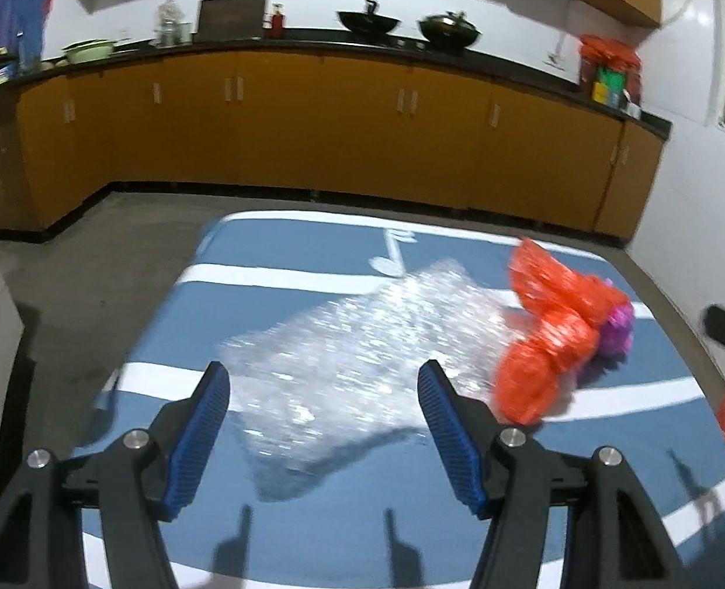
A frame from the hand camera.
**Question:** What depth would a depth sensor at the camera report for the surface at (180, 236)? I need it in m. Answer in JSON.
**Answer:** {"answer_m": 1.32}

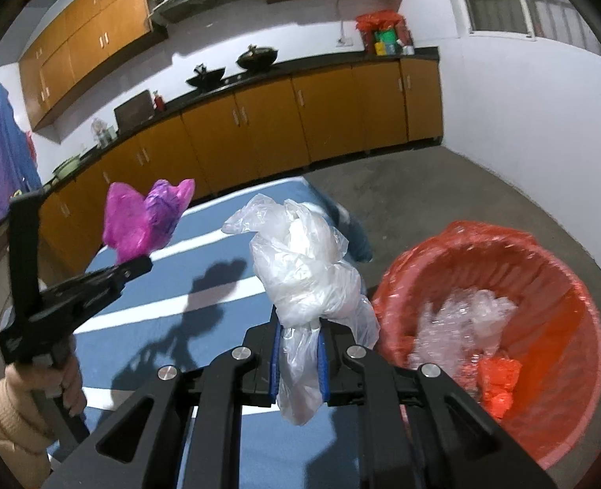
**Question:** What depth would a depth sensor at the camera report for the surface at (317, 94)? I need it in m. Answer in JSON.
**Answer:** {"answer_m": 1.37}

